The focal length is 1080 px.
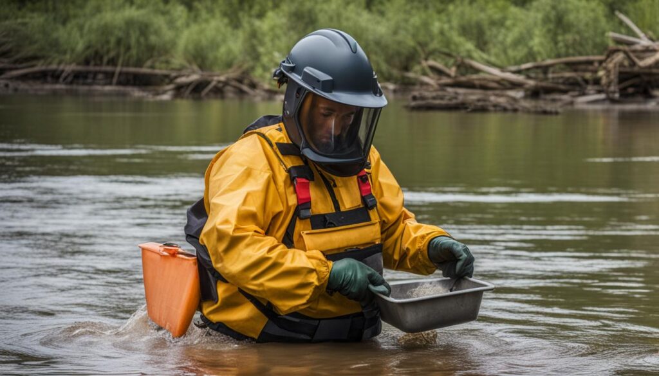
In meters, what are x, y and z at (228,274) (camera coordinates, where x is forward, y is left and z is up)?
(4.46, 0.41, -0.36)

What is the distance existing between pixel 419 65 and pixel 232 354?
3938 cm

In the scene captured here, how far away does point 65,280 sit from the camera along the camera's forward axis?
728 cm

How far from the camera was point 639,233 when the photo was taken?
9.28 meters

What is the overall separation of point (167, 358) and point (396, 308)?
1142mm

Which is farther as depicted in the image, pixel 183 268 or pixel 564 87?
pixel 564 87

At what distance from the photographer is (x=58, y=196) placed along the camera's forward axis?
38.2 feet

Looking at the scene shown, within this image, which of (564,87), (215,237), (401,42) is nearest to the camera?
(215,237)

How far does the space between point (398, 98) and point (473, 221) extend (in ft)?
101

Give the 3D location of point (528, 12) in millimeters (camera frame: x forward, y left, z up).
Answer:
(45844, -8404, 7437)

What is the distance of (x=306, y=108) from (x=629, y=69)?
2833 cm

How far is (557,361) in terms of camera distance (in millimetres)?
5004

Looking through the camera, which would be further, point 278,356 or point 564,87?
point 564,87

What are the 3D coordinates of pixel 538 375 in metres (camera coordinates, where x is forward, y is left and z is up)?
(4.70, -0.91, -0.81)

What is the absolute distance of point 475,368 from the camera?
4.83 meters

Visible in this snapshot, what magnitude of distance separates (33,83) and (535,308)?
136 feet

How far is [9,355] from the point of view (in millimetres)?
5242

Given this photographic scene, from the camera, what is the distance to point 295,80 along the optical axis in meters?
4.69

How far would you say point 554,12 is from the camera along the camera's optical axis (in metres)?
39.5

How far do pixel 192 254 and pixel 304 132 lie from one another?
0.83 metres

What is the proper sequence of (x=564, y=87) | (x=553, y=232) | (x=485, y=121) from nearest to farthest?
(x=553, y=232) → (x=485, y=121) → (x=564, y=87)

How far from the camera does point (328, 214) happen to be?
473 cm
